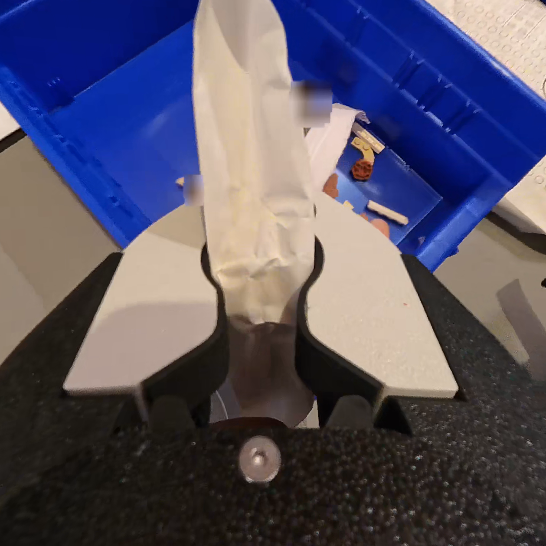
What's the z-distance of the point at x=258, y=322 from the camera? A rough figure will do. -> 10 centimetres
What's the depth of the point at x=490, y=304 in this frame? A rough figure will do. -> 27 centimetres
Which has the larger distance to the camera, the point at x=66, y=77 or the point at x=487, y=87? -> The point at x=66, y=77
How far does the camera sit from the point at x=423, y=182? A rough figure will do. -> 28 centimetres
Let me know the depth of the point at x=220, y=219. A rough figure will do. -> 8 centimetres
